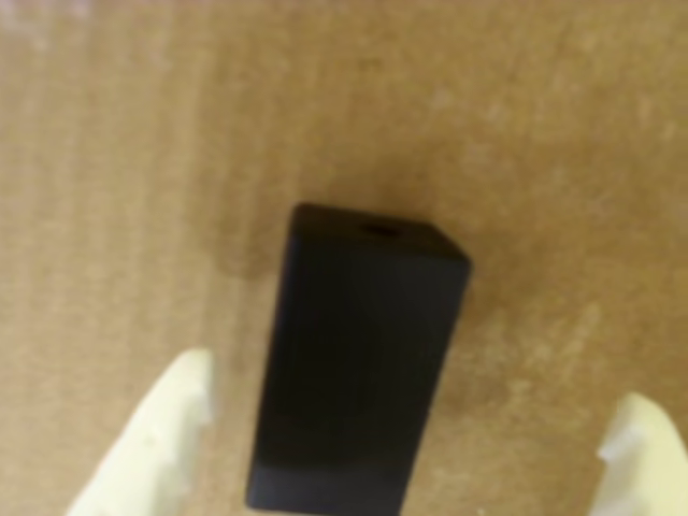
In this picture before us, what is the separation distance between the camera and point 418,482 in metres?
0.148

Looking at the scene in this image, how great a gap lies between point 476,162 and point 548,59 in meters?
0.016

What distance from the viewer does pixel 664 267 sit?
134 mm

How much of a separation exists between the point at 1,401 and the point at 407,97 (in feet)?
0.238

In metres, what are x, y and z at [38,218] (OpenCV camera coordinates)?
(-0.041, -0.003, 0.125)

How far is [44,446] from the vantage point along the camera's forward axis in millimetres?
139

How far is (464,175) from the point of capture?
5.00 inches

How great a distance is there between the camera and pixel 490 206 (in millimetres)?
129

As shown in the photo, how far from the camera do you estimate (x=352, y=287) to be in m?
0.114

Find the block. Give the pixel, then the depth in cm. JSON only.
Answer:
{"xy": [360, 360], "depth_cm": 11.7}

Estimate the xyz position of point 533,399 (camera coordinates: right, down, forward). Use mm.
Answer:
(28, 24, 142)

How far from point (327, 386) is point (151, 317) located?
2.9 cm

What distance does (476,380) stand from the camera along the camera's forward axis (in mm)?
139

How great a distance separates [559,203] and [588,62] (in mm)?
20

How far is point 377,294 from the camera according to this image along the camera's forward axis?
4.49 inches
